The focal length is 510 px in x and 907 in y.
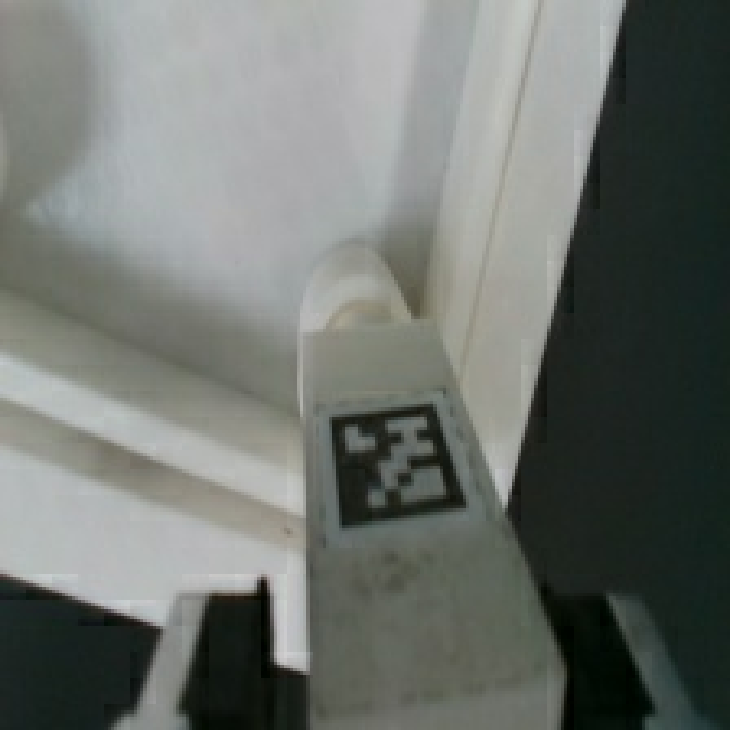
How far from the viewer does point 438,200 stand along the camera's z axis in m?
0.157

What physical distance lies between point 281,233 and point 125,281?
0.149 feet

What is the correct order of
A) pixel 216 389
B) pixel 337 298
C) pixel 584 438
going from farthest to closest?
1. pixel 584 438
2. pixel 216 389
3. pixel 337 298

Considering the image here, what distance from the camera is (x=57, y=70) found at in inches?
5.42

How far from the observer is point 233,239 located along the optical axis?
151mm

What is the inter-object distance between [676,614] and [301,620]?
0.481 ft

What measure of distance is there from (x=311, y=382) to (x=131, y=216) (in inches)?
2.95

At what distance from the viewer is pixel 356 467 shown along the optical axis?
86 mm

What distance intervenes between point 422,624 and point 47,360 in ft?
0.361

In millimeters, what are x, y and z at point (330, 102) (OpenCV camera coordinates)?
(-11, -42, 148)

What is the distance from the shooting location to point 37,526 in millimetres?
131

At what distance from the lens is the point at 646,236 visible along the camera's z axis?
170 mm

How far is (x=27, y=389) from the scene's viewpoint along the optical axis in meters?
0.125

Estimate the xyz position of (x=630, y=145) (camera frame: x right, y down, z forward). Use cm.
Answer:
(8.3, -3.8, 16.4)

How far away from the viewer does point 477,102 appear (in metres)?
0.139

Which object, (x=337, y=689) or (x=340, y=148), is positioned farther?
(x=340, y=148)

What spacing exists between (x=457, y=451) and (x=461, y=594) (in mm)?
22

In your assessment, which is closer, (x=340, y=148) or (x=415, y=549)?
(x=415, y=549)

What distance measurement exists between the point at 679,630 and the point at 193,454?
0.183 meters

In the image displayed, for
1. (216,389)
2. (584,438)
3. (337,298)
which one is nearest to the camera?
(337,298)

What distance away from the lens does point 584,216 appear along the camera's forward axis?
0.166m

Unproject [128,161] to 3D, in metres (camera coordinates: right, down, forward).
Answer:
(-0.067, -0.031, 0.144)

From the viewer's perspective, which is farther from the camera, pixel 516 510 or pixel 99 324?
pixel 516 510
